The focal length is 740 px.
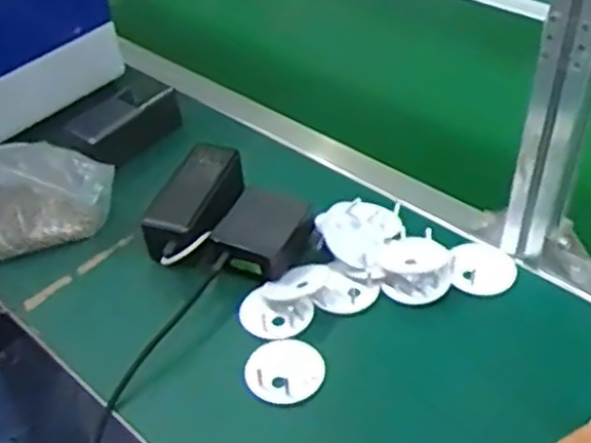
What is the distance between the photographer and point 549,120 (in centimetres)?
58.1

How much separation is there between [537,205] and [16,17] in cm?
53.3

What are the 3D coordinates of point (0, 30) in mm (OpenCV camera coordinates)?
(-297, -193, 733)

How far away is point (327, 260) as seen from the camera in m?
0.699

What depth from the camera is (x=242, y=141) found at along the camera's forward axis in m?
0.827

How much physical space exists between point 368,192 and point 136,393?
0.384 metres

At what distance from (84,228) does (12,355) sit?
201 millimetres

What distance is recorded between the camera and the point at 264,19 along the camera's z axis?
1375 millimetres

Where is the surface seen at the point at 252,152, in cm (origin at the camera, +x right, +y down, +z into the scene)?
(-4.8, -7.8, 83.0)

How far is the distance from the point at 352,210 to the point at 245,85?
0.799 metres

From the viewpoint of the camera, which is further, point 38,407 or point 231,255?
point 38,407

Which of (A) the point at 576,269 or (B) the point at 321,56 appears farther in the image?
(B) the point at 321,56

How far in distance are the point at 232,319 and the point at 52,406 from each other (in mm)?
336

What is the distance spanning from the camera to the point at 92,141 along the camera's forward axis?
0.759 metres

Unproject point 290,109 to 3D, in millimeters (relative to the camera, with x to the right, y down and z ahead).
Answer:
(-10, -229, 1510)

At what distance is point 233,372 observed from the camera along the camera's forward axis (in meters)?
0.626

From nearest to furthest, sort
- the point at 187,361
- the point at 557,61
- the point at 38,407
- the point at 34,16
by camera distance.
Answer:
1. the point at 557,61
2. the point at 187,361
3. the point at 34,16
4. the point at 38,407

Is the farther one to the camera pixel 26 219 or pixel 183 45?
pixel 183 45

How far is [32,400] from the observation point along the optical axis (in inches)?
32.90

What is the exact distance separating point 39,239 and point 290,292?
256mm

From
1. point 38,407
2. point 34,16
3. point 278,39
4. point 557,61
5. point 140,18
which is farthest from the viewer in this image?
point 278,39

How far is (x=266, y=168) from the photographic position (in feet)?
2.727

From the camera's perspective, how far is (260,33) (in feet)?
4.550
